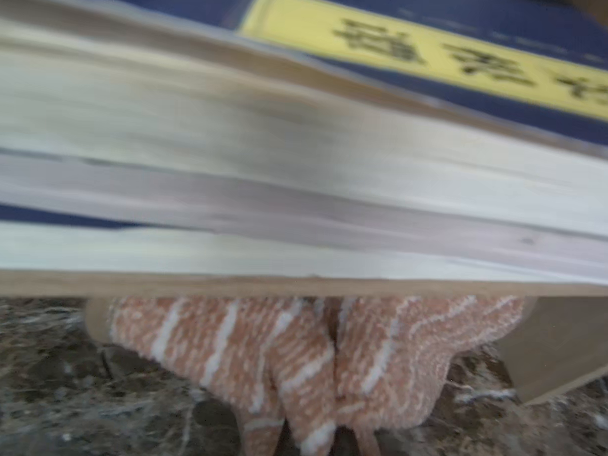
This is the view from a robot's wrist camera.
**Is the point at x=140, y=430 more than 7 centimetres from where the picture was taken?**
yes

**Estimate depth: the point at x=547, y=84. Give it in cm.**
6.8 centimetres

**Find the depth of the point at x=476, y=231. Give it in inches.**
2.4 inches

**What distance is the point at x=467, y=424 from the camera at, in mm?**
170 millimetres

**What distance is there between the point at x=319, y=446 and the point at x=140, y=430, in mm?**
118 millimetres

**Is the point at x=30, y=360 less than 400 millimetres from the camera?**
yes

